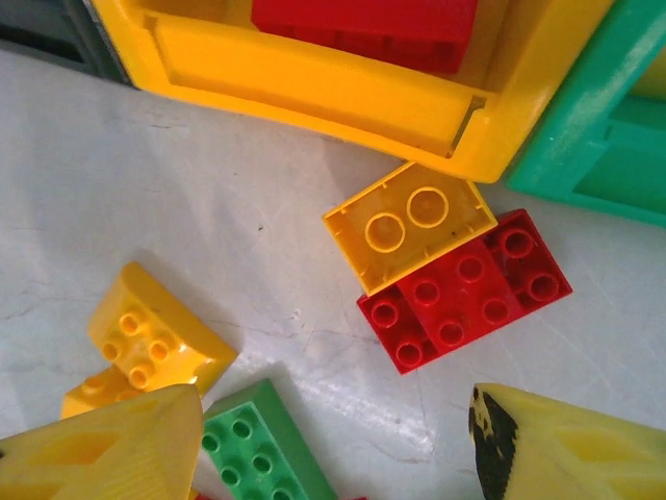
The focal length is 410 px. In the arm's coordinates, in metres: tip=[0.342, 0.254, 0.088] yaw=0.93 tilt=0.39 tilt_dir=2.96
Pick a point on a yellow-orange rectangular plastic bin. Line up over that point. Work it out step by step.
Yellow-orange rectangular plastic bin: at (198, 52)
Where the gripper would land: (366, 317)
Offset right in the image ≈ -0.043 m
Offset up in the image ≈ 0.090 m
Image right, in the arm's axes = (cos(yaw), sin(yaw)) = (cos(0.93), sin(0.93)) = (0.598, 0.802)
Image up, in the arm's axes = (-sin(yaw), cos(yaw)) = (-0.802, 0.598)
Move = offset right · image right + offset up · image up = -0.043 · (0.598, 0.802) + 0.090 · (-0.802, 0.598) = (-0.098, 0.019) m
Target = tip + move = (0.342, 0.254) + (-0.098, 0.019) = (0.244, 0.273) m
Distance to move = √((-0.098)² + 0.019²) = 0.100 m
Lined up to begin with (within 0.02 m)? 0.100 ≥ 0.02, so no
